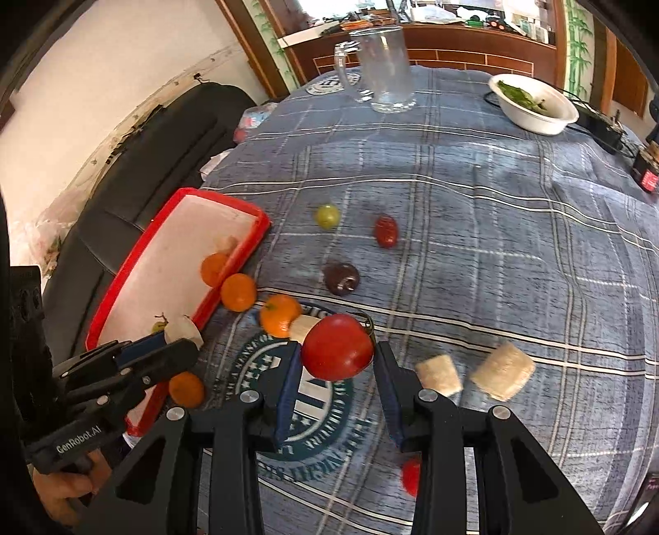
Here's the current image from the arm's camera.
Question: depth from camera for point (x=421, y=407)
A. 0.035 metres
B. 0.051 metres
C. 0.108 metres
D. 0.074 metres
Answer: D

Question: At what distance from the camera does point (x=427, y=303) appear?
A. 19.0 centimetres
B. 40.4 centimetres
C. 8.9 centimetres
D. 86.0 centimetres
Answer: A

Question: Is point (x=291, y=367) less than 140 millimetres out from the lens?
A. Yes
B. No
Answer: A

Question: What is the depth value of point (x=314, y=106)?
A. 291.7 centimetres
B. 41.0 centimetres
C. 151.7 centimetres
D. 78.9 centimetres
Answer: B

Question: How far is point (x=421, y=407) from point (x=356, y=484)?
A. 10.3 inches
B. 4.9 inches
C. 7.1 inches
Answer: B

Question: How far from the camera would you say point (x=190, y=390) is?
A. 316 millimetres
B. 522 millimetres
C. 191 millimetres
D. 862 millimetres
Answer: C

